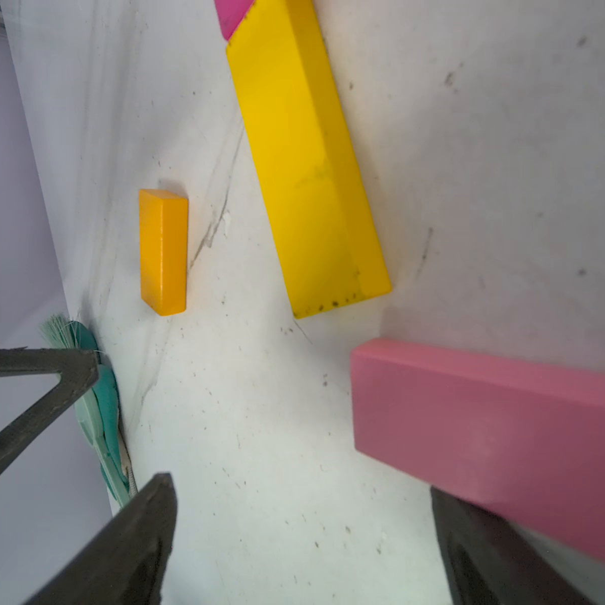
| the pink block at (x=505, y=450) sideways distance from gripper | right by 4.2 cm |
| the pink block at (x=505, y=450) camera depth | 7.2 cm |
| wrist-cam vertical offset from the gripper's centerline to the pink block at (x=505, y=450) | up by 2.8 cm |
